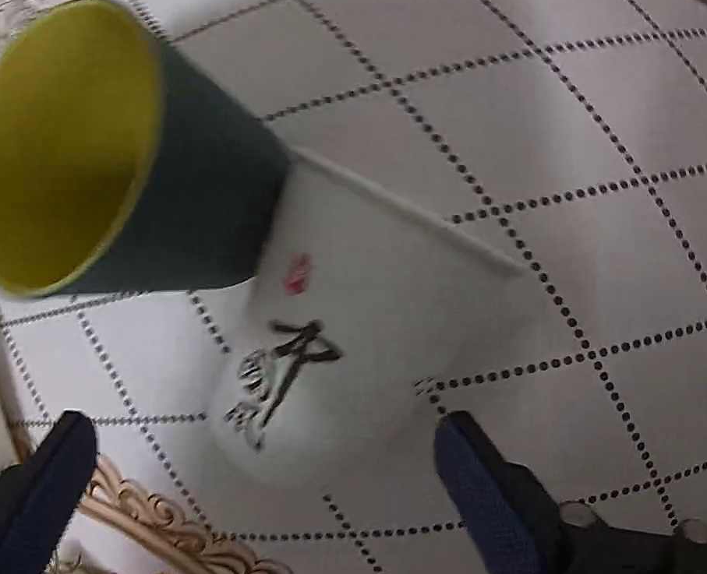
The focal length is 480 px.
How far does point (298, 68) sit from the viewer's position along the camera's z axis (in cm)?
17.3

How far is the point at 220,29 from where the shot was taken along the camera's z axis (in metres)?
0.18

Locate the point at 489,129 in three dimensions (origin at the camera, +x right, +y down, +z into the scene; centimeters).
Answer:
(5.0, -5.5, 16.0)

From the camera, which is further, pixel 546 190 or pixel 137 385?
pixel 137 385

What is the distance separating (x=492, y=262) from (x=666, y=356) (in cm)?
7.7

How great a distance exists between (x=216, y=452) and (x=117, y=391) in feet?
0.18

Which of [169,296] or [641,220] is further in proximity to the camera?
[169,296]

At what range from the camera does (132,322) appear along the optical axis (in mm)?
187

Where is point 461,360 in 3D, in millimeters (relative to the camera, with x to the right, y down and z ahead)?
(38, 25, 162)

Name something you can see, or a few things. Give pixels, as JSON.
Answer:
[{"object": "white paper cup", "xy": [338, 345]}, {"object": "dark green cup", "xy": [121, 160]}]

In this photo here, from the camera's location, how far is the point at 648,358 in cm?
14.8

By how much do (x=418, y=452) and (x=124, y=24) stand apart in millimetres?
159

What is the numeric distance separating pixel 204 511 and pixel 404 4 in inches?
8.86

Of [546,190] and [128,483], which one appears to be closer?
[546,190]

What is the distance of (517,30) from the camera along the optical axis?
0.16m

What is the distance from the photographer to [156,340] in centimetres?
18.5

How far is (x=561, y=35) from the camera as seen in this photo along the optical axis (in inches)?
6.03

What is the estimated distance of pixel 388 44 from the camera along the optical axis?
166 mm
